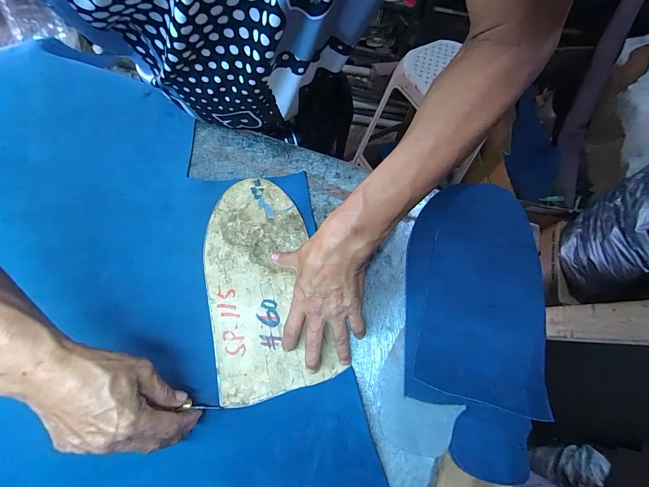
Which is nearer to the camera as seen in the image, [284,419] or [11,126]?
[284,419]

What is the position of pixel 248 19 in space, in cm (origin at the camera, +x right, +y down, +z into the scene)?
(-6.6, -19.2, 24.9)

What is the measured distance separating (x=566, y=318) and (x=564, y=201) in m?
1.11

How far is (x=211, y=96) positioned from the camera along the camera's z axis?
33.5 cm

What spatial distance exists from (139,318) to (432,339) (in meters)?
0.37

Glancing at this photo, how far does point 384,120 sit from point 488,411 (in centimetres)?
139.7

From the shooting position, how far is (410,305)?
381mm

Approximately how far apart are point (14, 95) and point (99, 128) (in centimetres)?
12.6

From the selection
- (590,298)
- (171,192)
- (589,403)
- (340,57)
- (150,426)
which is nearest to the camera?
(150,426)

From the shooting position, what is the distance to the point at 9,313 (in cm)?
22.6

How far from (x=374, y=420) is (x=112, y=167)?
49.6cm

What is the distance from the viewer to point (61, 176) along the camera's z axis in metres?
0.41

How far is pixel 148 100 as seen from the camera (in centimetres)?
43.9

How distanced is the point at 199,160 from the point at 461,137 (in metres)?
0.35

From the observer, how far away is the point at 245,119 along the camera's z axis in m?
0.39

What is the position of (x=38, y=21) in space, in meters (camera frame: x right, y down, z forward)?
(-1.233, -0.957, 1.247)

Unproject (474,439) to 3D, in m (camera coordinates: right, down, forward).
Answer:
(0.169, 0.221, 0.326)

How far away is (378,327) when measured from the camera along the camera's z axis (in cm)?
37.3

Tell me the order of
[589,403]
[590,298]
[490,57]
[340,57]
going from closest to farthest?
[490,57], [340,57], [590,298], [589,403]

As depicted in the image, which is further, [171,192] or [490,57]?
[171,192]

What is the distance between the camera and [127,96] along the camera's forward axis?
0.44m

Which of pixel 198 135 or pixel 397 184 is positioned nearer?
pixel 397 184

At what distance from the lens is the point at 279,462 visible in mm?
327
